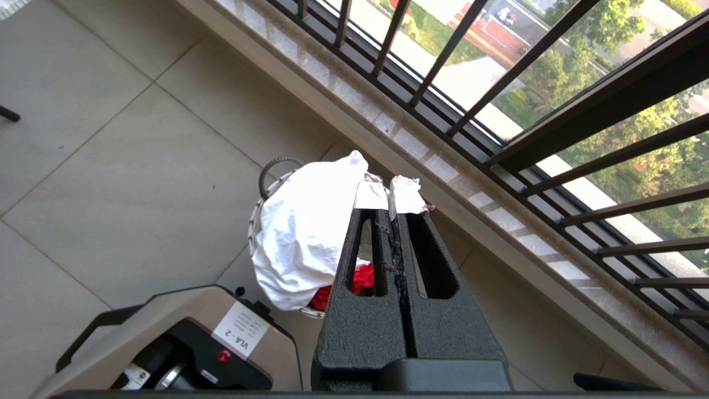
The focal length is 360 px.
**Can you tell how far the white garment near (310, 227) is from the camera?
1: 37.7cm
2: 71.1cm**
2: 71.1cm

**Along the viewing direction, how far away is the surface at (2, 84)?
1: 98.3cm
2: 49.4cm**
1: 98.3cm

**Which would the camera see as farther away: the surface at (277, 361) or the surface at (87, 248)?
1: the surface at (87, 248)
2: the surface at (277, 361)**
1: the surface at (87, 248)

**How far into the scene is the surface at (547, 333), counting from the camera?
1: 352.5cm
2: 189.9cm
3: 102.3cm**
3: 102.3cm

**Quick check: how far is the surface at (243, 184) from the white garment near (310, 227)?
1: 186.4cm
2: 85.1cm
3: 38.8cm
4: 408.6cm**
3: 38.8cm

**Tell me the distance between the surface at (277, 361) and the surface at (98, 62).
1: 172.2cm
2: 98.3cm**
2: 98.3cm

**Give me the range from the camera to the surface at (324, 106).
1: 90.8cm
2: 409.0cm
3: 150.0cm
4: 247.7cm**
1: 90.8cm

